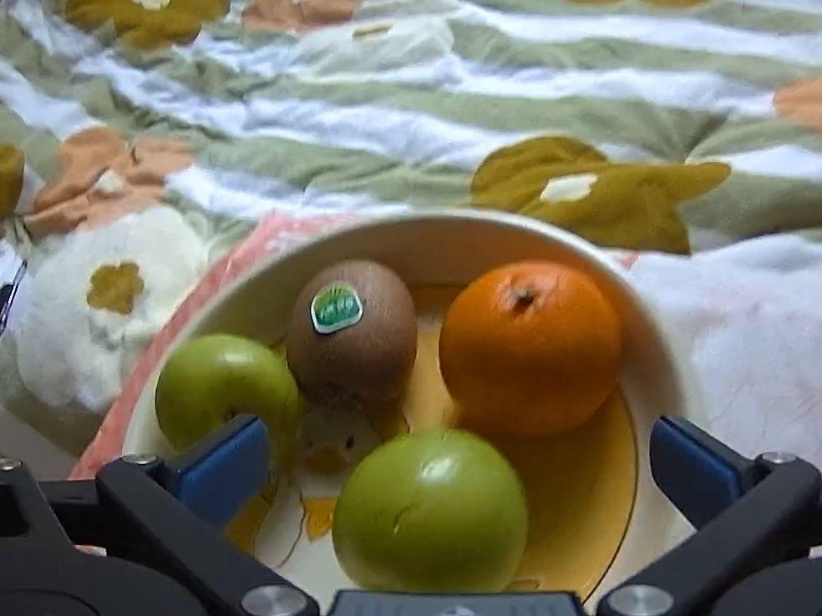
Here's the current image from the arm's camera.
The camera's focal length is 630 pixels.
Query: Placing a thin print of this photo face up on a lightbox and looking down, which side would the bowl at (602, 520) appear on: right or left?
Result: right
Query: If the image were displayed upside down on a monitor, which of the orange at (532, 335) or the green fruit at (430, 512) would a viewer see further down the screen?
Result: the orange
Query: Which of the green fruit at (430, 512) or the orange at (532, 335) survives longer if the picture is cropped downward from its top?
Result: the green fruit
